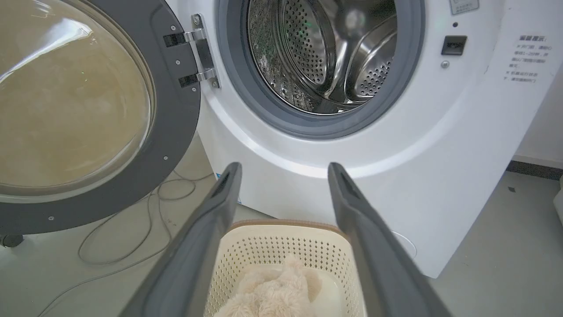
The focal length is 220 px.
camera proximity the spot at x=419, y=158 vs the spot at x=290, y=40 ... The spot at x=419, y=158.
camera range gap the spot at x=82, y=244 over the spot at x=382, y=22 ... 115 mm.
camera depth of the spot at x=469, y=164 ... 290 mm.
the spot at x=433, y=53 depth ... 260 mm.
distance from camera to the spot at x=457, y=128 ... 275 mm.
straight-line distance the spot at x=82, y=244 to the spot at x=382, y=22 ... 1119 mm.
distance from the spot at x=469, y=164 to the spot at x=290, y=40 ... 617 mm.
